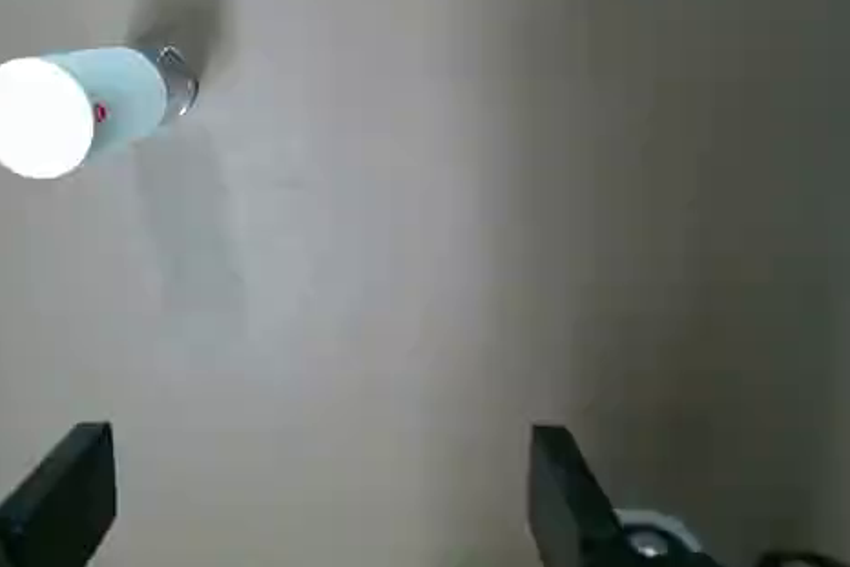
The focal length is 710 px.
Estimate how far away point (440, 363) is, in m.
0.558
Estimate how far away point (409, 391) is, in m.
0.565
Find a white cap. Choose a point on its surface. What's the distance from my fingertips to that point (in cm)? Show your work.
Where the fingertips would meet: pixel (327, 434), depth: about 15.6 cm
White cap: pixel (35, 112), depth: about 34.2 cm
Forward = object depth - fingertip depth = 34.2 - 15.6 = 18.6 cm
Right of the fingertips: about -15.1 cm
Down from the fingertips: about -9.6 cm
Total distance = sqrt(forward^2 + right^2 + down^2) = sqrt(18.6^2 + (-15.1)^2 + (-9.6)^2) = 25.8 cm
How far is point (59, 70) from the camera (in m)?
0.338
